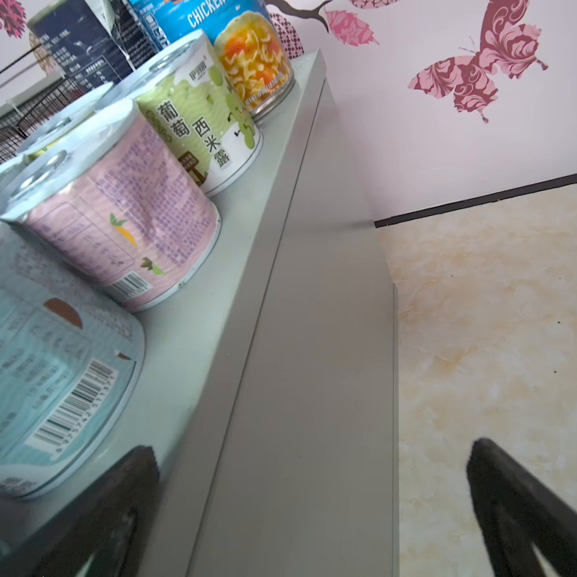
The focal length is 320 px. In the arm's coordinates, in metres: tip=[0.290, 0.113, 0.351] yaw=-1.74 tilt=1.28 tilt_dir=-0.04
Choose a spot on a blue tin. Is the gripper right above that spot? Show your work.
Blue tin: at (5, 353)
Spot straight below the gripper: (446, 567)
Error right in the picture ≈ -0.075 m
Error up in the picture ≈ 0.023 m
Picture right, in the arm's axes = (cos(yaw), sin(yaw)) = (cos(-1.74), sin(-1.74)) = (-0.168, -0.986)
Picture up, in the arm's axes = (-sin(yaw), cos(yaw)) = (0.986, -0.168)
Move = error right · picture right + error up · picture up = -0.075 · (-0.168, -0.986) + 0.023 · (0.986, -0.168) = (0.035, 0.070) m
Goal = tip + move = (0.290, 0.113) + (0.035, 0.070) = (0.325, 0.183) m
Distance to move = √(0.035² + 0.070²) = 0.078 m
Lined up (within 0.02 m)? 0.078 ≥ 0.02, so no
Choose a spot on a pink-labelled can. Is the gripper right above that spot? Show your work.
Pink-labelled can: at (107, 197)
Spot straight below the gripper: (446, 567)
Error right in the picture ≈ -0.056 m
Error up in the picture ≈ 0.078 m
Picture right, in the arm's axes = (cos(yaw), sin(yaw)) = (cos(-1.74), sin(-1.74)) = (-0.168, -0.986)
Picture up, in the arm's axes = (-sin(yaw), cos(yaw)) = (0.986, -0.168)
Move = error right · picture right + error up · picture up = -0.056 · (-0.168, -0.986) + 0.078 · (0.986, -0.168) = (0.086, 0.042) m
Goal = tip + move = (0.290, 0.113) + (0.086, 0.042) = (0.376, 0.155) m
Distance to move = √(0.086² + 0.042²) = 0.096 m
Lined up (within 0.02 m)? 0.096 ≥ 0.02, so no
